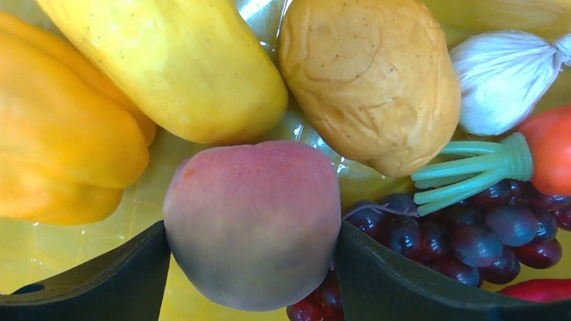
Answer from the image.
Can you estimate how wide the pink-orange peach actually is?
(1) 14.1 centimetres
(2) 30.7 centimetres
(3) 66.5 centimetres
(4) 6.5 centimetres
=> 4
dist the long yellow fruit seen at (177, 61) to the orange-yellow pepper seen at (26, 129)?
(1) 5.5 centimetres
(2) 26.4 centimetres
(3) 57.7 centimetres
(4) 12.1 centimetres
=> 1
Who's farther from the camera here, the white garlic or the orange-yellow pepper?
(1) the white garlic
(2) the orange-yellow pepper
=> 1
